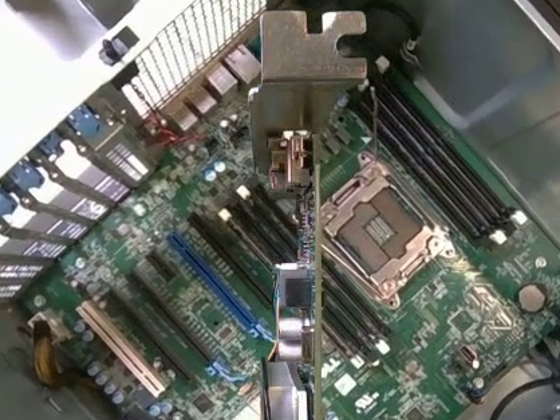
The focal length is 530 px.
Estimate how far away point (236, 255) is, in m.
0.387
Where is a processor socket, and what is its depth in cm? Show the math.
Pixel: (382, 238)
Endpoints: (340, 191), (416, 271)
Size in the image = √((416 - 340)² + (271 - 191)²) = 110 px
Real size ≈ 8.1 cm
Depth = focal length × real size / size in the image = 530 × 8.1 / 110 = 39.0 cm
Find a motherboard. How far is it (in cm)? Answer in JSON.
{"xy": [440, 301], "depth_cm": 39.1}
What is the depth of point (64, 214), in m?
0.327
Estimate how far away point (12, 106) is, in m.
0.402
